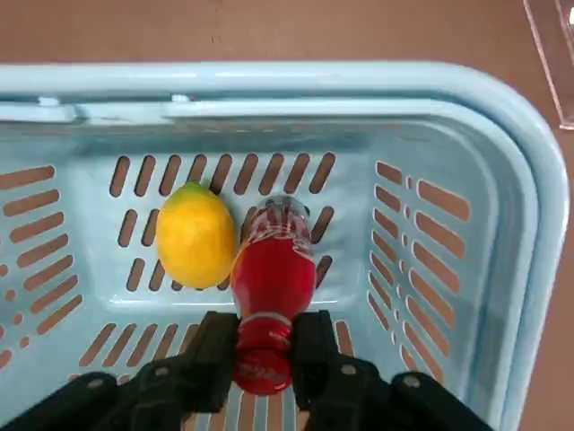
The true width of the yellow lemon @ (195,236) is 6.0 centimeters.
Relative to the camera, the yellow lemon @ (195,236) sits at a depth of 25.8 centimeters.
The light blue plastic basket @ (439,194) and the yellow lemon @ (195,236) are 16.8 centimeters apart.
